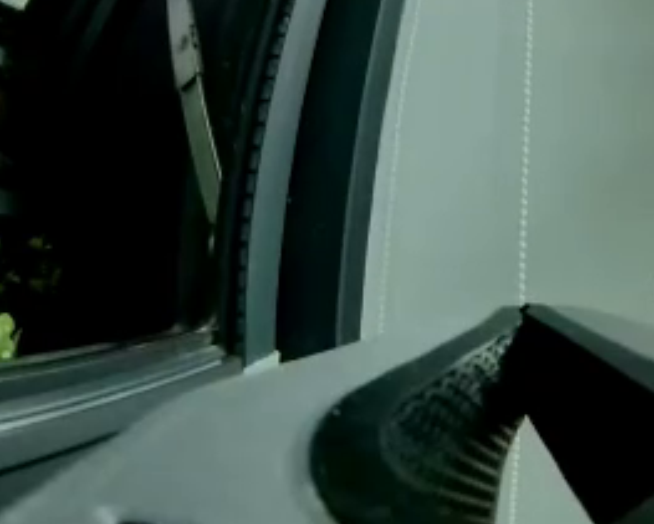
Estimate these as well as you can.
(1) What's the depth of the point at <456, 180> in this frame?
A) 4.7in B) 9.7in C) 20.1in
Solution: B
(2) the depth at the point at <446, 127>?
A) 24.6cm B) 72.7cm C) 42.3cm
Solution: A
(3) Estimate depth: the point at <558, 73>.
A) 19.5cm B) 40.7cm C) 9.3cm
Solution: A
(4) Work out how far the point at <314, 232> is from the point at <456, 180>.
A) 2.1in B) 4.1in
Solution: B
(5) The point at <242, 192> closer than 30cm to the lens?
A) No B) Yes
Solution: B
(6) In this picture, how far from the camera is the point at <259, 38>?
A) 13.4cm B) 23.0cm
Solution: B
